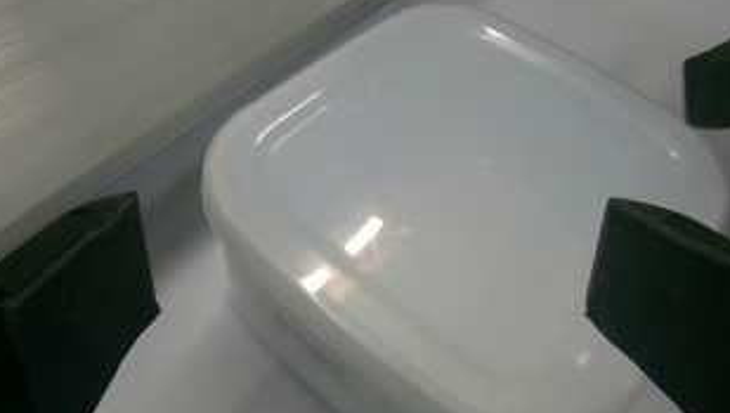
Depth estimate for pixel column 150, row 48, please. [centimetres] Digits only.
21.3
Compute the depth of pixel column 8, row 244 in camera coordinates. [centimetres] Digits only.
15.6
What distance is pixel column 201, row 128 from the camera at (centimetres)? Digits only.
21.2
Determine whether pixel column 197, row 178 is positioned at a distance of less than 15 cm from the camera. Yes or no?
No.
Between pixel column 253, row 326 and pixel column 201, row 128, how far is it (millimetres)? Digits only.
92
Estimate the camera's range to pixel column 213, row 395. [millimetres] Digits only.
150
